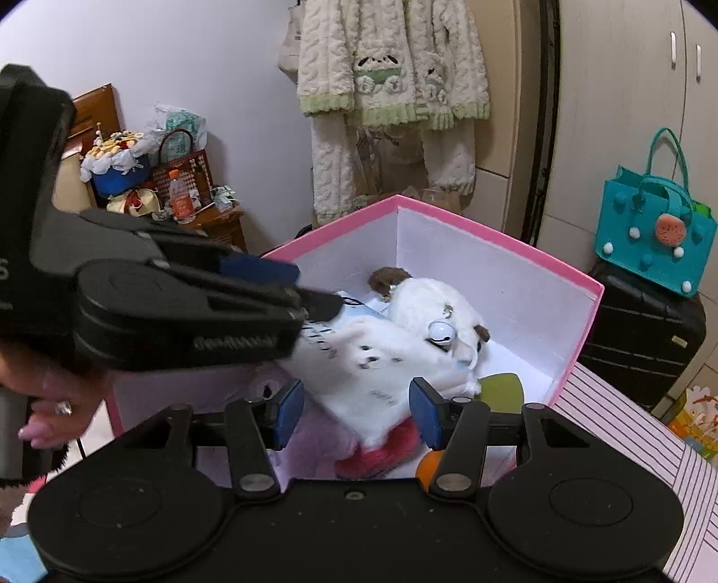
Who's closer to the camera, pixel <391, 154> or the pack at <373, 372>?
The pack at <373, 372>.
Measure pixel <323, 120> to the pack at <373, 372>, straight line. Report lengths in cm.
Roughly 77.9 centimetres.
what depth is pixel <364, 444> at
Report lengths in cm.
Roughly 16.5 centimetres.
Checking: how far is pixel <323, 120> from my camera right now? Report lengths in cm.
Roughly 76.2 centimetres.
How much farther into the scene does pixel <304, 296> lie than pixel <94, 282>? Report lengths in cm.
Roughly 8.8 centimetres.
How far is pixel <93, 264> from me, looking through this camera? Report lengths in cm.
Roughly 9.0 centimetres.
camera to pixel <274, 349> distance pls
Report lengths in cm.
Roughly 12.5 centimetres.
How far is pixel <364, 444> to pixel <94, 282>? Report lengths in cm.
Roughly 14.4 centimetres.
